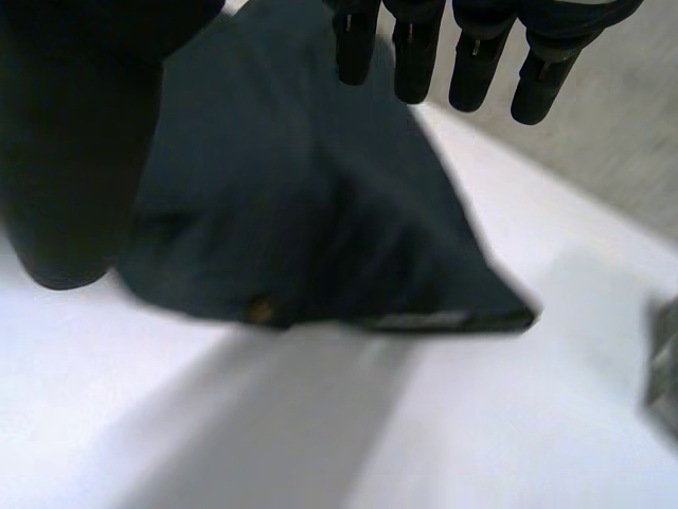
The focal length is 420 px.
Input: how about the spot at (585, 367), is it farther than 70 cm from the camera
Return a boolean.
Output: false
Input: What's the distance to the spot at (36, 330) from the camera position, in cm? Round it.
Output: ~19 cm
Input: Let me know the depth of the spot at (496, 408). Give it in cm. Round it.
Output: ~25 cm
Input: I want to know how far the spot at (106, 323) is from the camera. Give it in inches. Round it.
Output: ~8 in
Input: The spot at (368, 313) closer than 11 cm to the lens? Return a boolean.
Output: false
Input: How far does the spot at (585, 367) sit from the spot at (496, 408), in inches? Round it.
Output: ~4 in
